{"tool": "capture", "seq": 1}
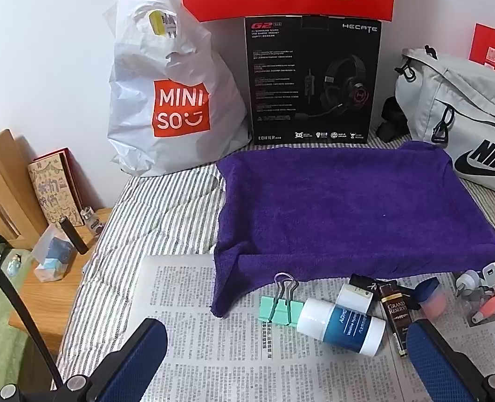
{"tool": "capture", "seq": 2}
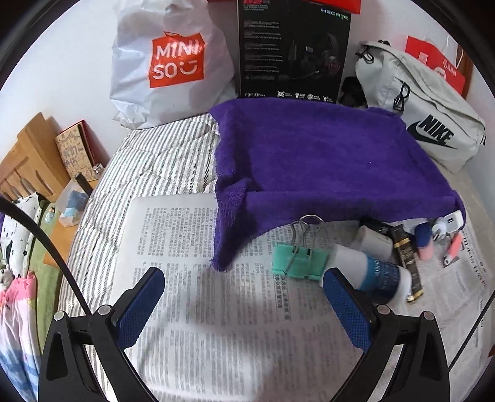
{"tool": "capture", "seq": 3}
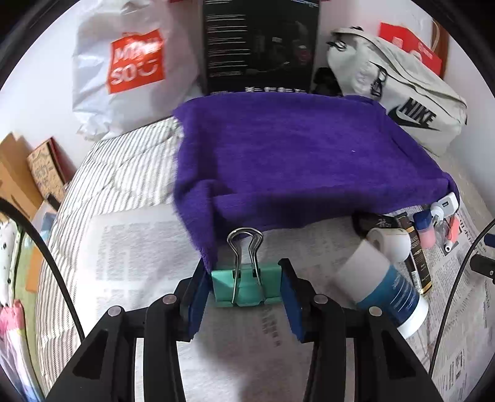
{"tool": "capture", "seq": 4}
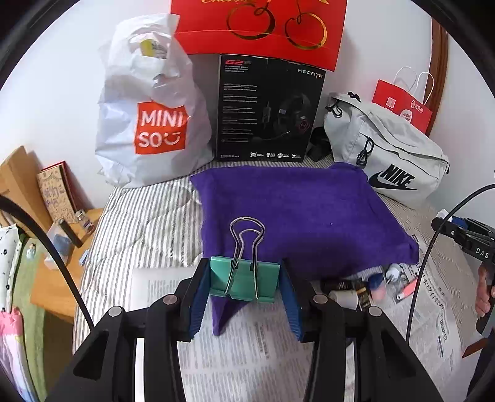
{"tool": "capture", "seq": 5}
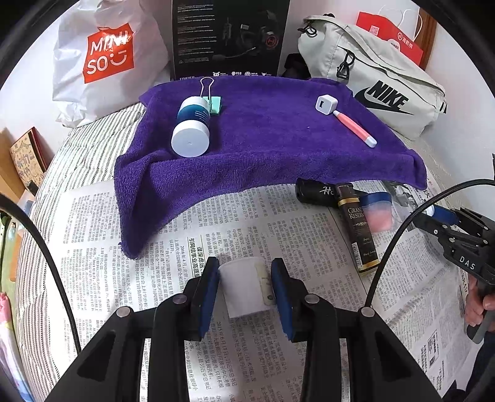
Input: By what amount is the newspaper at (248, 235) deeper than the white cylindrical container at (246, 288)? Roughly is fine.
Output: about 0.05 m
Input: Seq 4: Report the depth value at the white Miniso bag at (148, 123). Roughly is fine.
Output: about 0.24 m
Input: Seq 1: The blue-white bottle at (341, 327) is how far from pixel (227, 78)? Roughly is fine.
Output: about 0.36 m
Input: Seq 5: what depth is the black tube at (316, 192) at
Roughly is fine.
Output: about 0.15 m
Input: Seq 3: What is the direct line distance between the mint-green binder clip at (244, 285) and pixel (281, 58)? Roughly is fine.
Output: about 0.36 m
